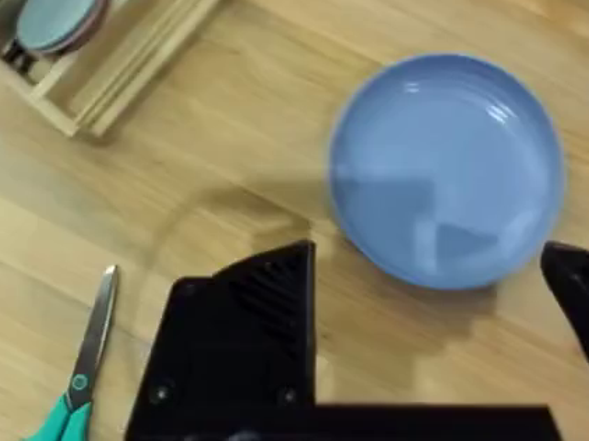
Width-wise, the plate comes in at 18.0 cm.
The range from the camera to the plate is 40.8 cm.
